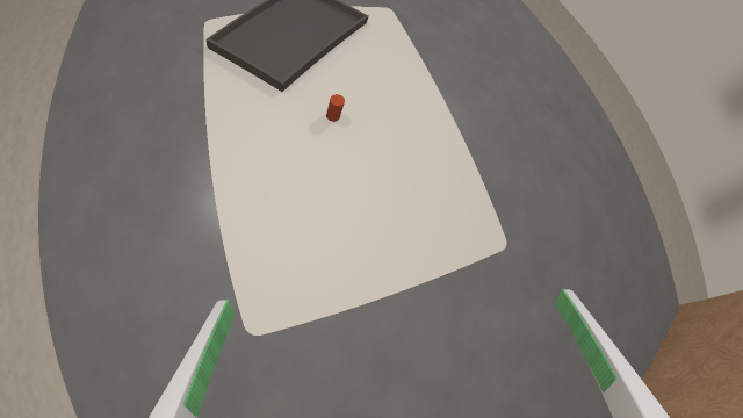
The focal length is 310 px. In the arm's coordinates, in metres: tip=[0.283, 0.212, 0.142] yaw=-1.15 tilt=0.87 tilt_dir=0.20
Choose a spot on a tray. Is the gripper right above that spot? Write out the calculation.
Tray: pixel (286, 37)
Spot straight below the gripper: (324, 312)
Offset right in the image ≈ -0.075 m
Offset up in the image ≈ 0.350 m
Image right, in the arm's axes = (cos(yaw), sin(yaw)) = (cos(-1.15), sin(-1.15)) = (0.408, -0.913)
Image up, in the arm's axes = (-sin(yaw), cos(yaw)) = (0.913, 0.408)
Move = offset right × image right + offset up × image up = -0.075 × (0.408, -0.913) + 0.350 × (0.913, 0.408) = (0.289, 0.211) m
New position = tip + move = (0.283, 0.212) + (0.289, 0.211) = (0.572, 0.423) m
Distance to move = √(0.289² + 0.211²) = 0.358 m
Lined up (within 0.02 m)? 0.358 ≥ 0.02, so no
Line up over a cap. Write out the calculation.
Cap: pixel (334, 107)
Spot straight below the gripper: (324, 312)
Offset right in the image ≈ -0.001 m
Offset up in the image ≈ 0.212 m
Image right, in the arm's axes = (cos(yaw), sin(yaw)) = (cos(-1.15), sin(-1.15)) = (0.408, -0.913)
Image up, in the arm's axes = (-sin(yaw), cos(yaw)) = (0.913, 0.408)
Move = offset right × image right + offset up × image up = -0.001 × (0.408, -0.913) + 0.212 × (0.913, 0.408) = (0.193, 0.087) m
New position = tip + move = (0.283, 0.212) + (0.193, 0.087) = (0.476, 0.299) m
Distance to move = √(0.193² + 0.087²) = 0.212 m
Already lined up (within 0.02 m)? 0.212 ≥ 0.02, so no
